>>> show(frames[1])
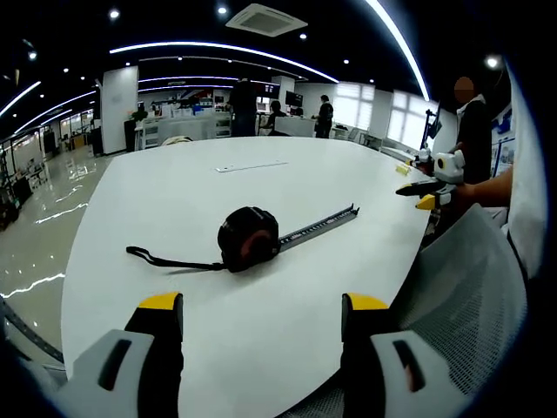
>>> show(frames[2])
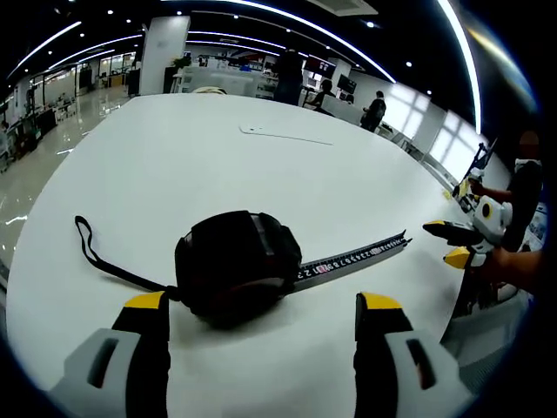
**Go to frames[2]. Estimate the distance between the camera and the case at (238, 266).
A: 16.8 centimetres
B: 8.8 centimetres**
B

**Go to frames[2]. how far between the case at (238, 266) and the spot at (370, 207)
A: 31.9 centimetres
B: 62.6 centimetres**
A

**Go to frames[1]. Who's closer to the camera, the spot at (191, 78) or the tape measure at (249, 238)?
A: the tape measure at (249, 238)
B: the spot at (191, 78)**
A

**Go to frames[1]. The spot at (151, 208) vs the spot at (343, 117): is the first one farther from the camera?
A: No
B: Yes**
A

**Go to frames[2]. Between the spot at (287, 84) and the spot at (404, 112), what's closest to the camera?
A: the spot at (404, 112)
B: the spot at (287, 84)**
B

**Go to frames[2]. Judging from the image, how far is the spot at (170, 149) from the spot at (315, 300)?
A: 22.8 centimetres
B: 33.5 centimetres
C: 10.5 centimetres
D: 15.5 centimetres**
B

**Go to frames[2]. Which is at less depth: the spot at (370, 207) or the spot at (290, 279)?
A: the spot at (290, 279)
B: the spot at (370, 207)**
A

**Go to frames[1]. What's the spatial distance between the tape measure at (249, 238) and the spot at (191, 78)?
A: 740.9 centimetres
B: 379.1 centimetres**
A

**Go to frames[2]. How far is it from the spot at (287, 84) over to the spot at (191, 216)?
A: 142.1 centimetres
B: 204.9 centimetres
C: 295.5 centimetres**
C

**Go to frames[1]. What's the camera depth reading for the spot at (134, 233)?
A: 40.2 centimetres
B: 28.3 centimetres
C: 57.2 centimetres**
B

